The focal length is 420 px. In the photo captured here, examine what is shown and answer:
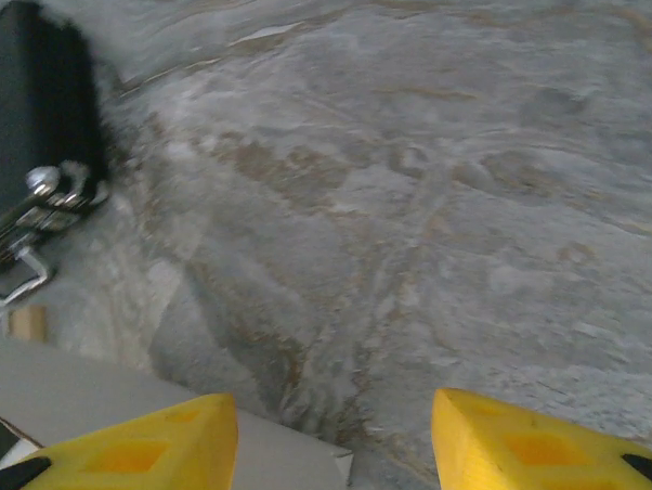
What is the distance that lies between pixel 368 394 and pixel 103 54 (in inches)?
16.25

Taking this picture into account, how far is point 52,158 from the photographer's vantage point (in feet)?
1.130

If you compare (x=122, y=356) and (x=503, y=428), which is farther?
(x=122, y=356)

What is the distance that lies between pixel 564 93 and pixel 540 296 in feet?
0.348

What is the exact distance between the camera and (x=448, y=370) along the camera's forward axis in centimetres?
22.9

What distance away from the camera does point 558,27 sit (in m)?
0.223

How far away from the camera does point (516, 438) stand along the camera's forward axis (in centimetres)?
7.1

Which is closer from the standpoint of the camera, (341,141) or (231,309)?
(341,141)

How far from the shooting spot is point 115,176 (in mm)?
391

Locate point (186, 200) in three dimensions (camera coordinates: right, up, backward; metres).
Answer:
(-0.113, 0.036, -0.343)

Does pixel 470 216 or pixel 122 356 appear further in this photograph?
pixel 122 356

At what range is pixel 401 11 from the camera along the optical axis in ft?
0.885

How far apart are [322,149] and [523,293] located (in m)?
0.154

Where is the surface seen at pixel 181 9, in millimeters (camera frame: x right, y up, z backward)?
(-128, 208, -375)

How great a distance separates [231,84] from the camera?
33.4 centimetres

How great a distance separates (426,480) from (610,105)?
0.217 m

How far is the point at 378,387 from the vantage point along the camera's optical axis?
0.248 m
